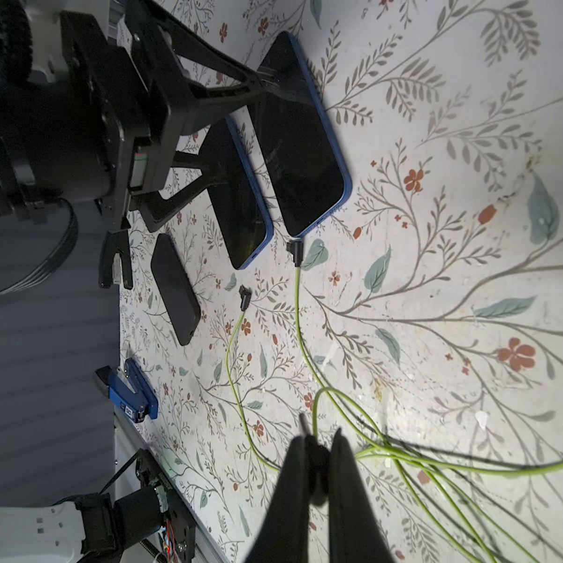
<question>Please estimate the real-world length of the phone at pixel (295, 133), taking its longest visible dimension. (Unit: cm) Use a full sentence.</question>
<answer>At full length, the phone at pixel (295, 133) measures close to 14.7 centimeters.</answer>
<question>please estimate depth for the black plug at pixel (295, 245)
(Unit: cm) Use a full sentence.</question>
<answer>From the lens, the black plug at pixel (295, 245) is about 26.1 centimeters away.</answer>
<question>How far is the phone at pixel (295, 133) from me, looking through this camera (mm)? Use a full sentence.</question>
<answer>Seen from the camera, the phone at pixel (295, 133) lies at a depth of 252 millimeters.</answer>
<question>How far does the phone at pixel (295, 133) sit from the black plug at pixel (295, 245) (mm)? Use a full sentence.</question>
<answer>The actual distance between the black plug at pixel (295, 245) and the phone at pixel (295, 133) is close to 82 millimeters.</answer>
